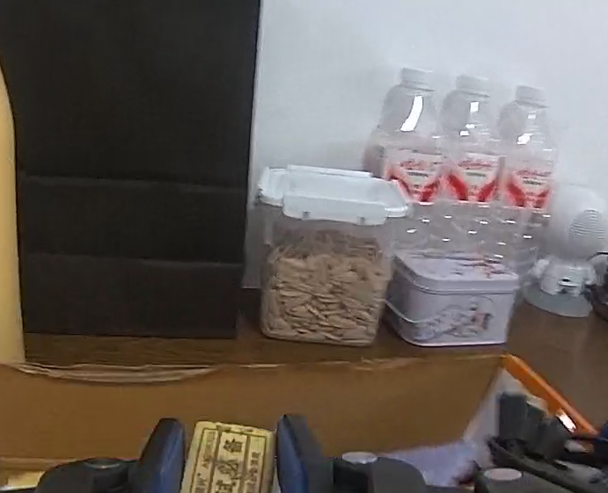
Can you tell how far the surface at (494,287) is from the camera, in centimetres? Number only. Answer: 56.7
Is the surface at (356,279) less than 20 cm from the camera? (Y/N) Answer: N
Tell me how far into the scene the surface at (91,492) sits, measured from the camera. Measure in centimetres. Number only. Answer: 8.9
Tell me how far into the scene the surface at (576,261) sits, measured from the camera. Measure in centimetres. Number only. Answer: 68.1
